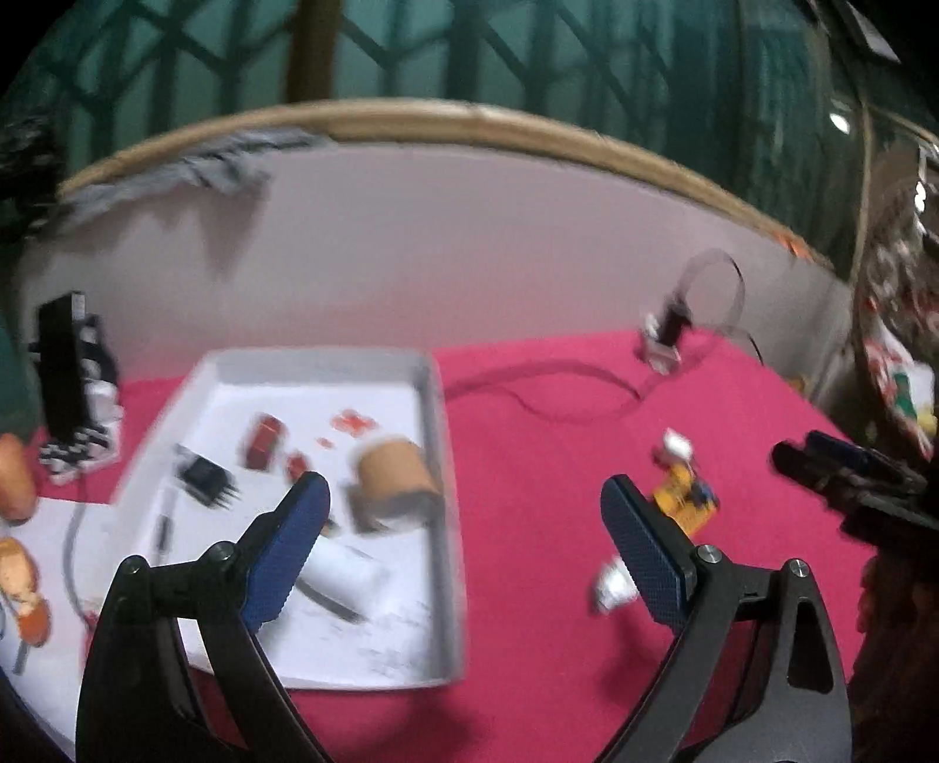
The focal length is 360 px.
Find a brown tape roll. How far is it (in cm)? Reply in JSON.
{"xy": [399, 493], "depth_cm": 21.3}
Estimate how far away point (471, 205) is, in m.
0.372
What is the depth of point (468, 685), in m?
0.157
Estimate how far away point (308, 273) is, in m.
0.351
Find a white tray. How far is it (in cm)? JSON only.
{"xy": [409, 647], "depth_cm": 17.1}
